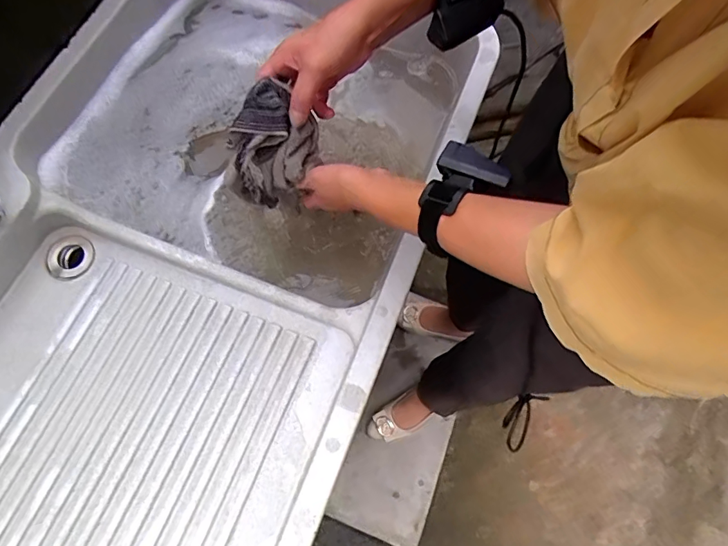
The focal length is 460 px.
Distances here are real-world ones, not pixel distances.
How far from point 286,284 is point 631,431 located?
1.184 m

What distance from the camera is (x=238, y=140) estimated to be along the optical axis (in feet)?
1.543

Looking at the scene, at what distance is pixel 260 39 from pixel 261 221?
1.153ft

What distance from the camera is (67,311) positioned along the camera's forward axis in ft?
1.813

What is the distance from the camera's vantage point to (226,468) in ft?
1.571

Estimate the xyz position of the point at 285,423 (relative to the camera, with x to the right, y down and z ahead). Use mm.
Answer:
(-87, 165, 499)

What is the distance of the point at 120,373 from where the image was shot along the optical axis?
52.0cm

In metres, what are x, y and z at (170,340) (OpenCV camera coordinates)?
(-0.233, 0.082, 0.537)

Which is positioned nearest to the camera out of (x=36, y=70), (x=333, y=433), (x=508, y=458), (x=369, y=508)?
(x=333, y=433)

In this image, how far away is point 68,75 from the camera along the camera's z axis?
62.8 centimetres

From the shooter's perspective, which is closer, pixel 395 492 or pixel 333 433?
pixel 333 433

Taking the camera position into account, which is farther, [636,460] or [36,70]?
[636,460]

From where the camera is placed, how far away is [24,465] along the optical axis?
1.563 feet

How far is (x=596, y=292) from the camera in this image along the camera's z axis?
0.999ft

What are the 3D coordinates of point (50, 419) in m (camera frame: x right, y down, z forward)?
(-0.356, 0.166, 0.495)

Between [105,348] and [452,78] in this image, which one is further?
[452,78]

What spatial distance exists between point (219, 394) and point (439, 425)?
32.21 inches

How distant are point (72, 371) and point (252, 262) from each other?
254 millimetres

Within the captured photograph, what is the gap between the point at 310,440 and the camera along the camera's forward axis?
1.626 feet

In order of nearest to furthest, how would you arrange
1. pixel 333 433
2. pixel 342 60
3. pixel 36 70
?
pixel 342 60 → pixel 333 433 → pixel 36 70

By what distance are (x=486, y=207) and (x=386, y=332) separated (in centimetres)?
18.9

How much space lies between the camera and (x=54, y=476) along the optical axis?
0.473 metres

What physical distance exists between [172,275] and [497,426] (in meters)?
1.060
